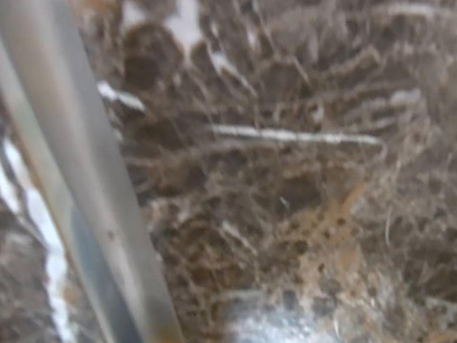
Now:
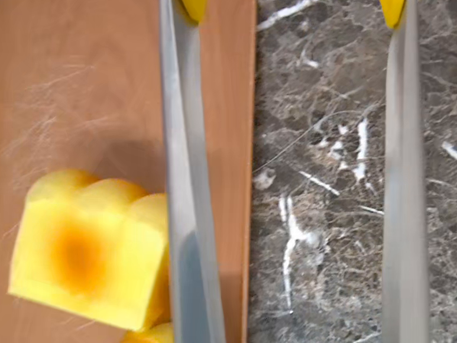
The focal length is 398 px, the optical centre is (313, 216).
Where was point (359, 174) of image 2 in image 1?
[186, 35]
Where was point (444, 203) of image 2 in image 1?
[439, 73]
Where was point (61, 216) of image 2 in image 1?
out of view
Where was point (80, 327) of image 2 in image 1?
out of view
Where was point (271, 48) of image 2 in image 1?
out of view
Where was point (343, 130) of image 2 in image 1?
out of view
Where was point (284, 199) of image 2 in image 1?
out of view
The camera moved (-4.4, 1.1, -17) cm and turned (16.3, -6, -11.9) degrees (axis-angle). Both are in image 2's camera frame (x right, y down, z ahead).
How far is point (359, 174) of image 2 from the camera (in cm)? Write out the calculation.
In image 1: (186, 35)
Lens distortion: small, but non-square pixels can throw off triangulation
Depth ≈ 27.0 cm
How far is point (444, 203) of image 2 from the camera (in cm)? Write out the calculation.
In image 1: (439, 73)
Lens distortion: small, but non-square pixels can throw off triangulation
Depth ≈ 26.3 cm
